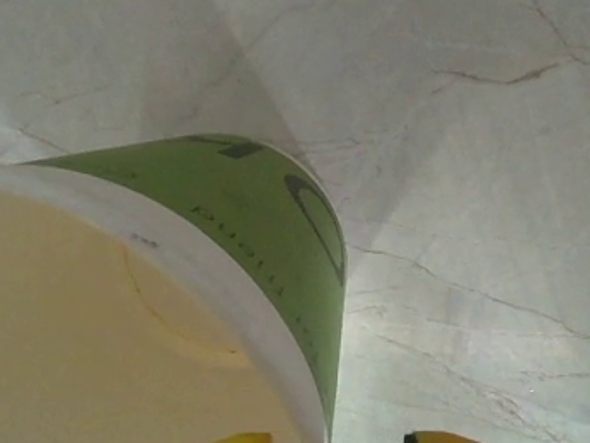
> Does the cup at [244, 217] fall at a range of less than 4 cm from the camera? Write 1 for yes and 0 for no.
0
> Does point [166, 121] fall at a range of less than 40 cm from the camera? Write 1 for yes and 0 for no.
1
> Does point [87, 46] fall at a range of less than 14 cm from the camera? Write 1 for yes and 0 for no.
0
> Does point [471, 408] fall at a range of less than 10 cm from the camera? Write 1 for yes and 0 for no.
0
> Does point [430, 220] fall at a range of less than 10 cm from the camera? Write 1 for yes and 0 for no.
0
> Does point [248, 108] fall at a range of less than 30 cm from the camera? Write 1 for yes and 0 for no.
1
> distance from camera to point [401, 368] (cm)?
18.9 cm
